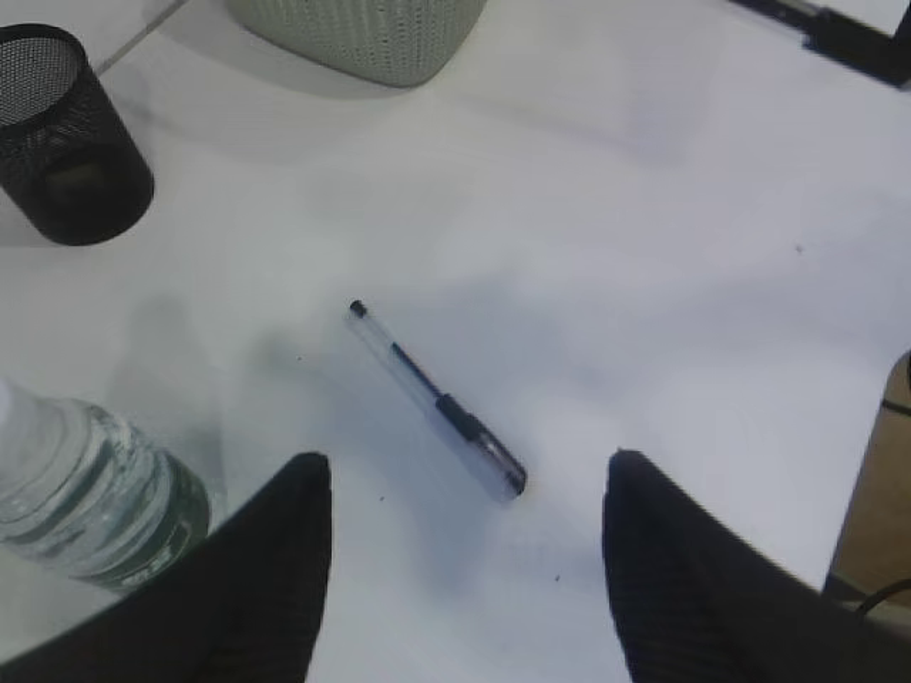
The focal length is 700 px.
Q1. In the image, to point at the bottle located at (x=100, y=505), up or down for the end effector?
A1. down

Q2. To get my fingers lined up with the bottle located at (x=100, y=505), which way and how far do I move sideways, in cm? No need to be exact. Positive means right.
A2. -13

Q3. The bottle located at (x=100, y=505) — depth, in cm? No need to be exact.
A3. 25

